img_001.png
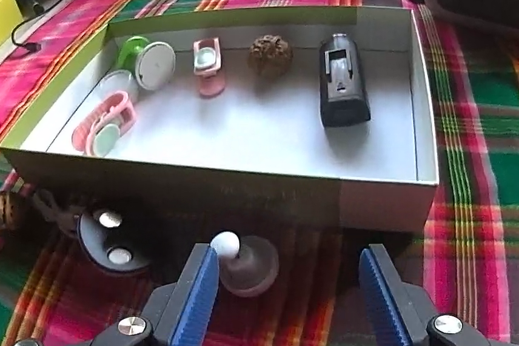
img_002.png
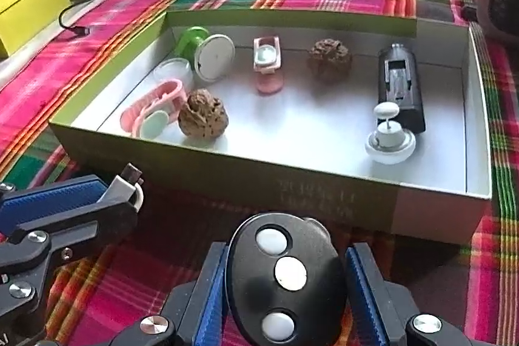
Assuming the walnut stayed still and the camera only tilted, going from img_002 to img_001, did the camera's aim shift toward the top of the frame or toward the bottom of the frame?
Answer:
toward the bottom of the frame
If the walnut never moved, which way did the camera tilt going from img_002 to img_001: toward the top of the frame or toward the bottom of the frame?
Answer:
toward the bottom of the frame
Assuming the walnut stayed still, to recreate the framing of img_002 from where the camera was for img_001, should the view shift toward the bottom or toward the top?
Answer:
toward the top
